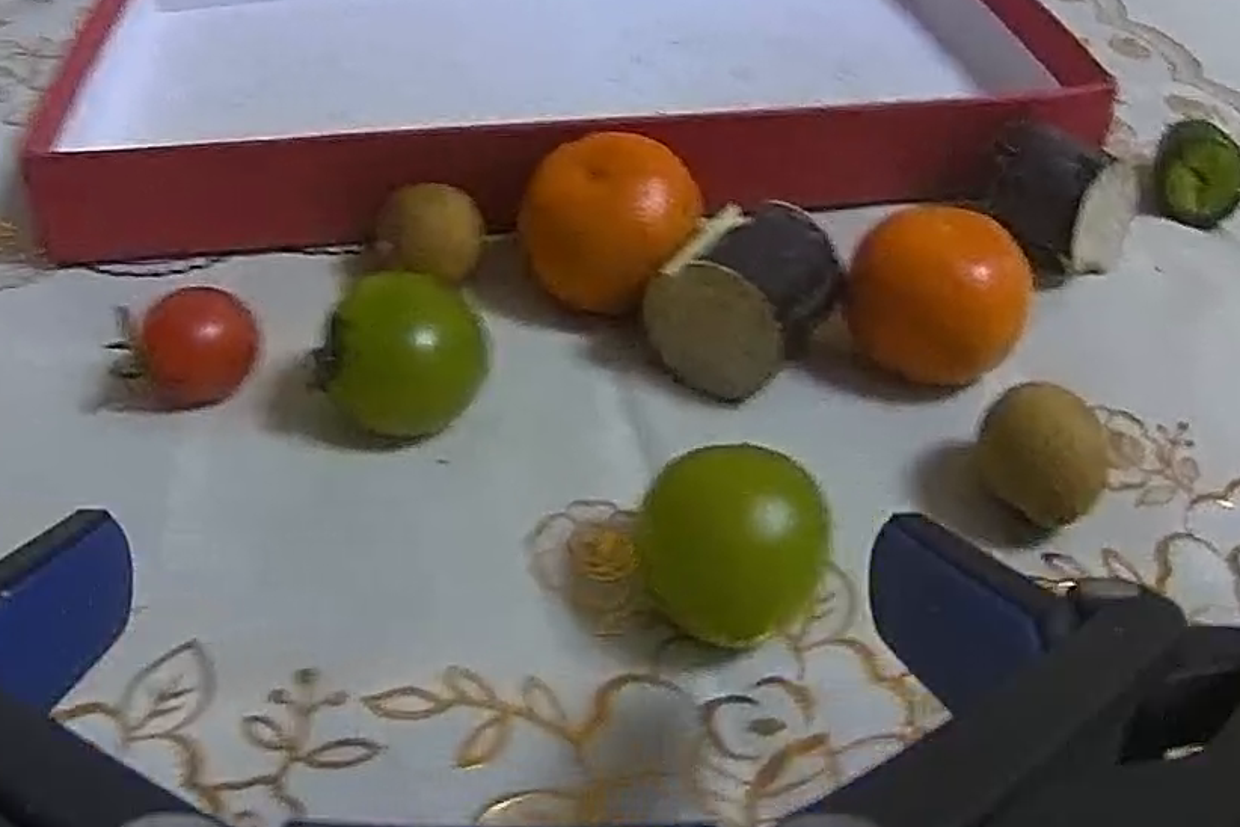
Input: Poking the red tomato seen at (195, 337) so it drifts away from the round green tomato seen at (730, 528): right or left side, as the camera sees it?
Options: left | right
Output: right
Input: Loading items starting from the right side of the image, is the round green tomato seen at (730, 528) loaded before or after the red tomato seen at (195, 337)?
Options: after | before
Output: before
